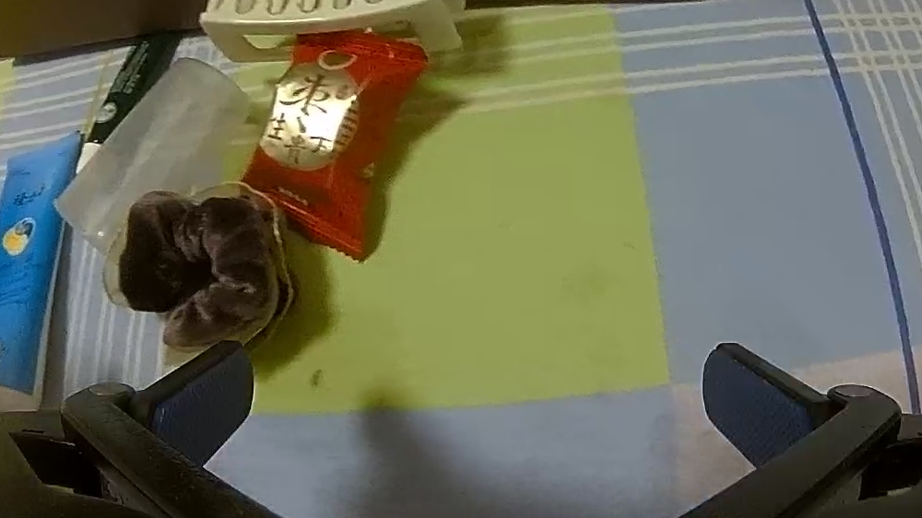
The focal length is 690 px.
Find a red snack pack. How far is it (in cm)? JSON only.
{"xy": [339, 97], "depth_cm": 20.6}
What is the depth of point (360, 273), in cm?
21.5
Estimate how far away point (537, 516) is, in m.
0.174
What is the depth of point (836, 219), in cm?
19.5
